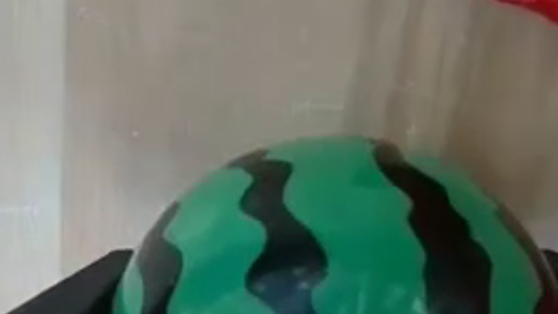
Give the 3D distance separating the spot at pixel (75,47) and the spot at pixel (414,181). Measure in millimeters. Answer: 61 millimeters
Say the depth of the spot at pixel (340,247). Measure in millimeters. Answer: 71 millimeters
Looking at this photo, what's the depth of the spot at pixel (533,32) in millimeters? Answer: 102 millimeters
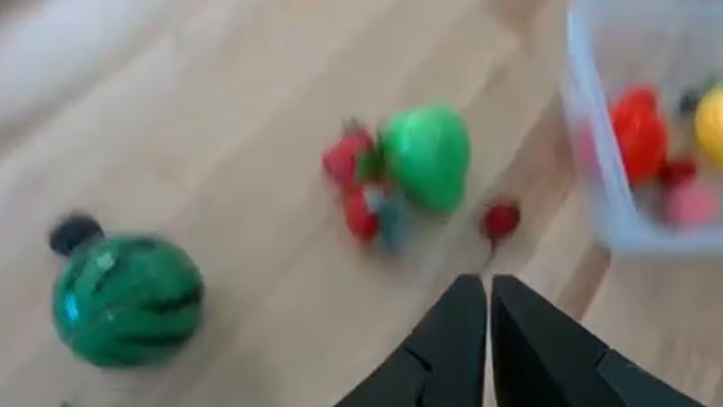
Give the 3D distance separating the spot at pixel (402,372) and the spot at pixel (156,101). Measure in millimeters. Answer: 325 millimeters
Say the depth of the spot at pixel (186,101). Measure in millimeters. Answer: 359 millimeters
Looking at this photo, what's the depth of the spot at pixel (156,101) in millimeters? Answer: 358 millimeters
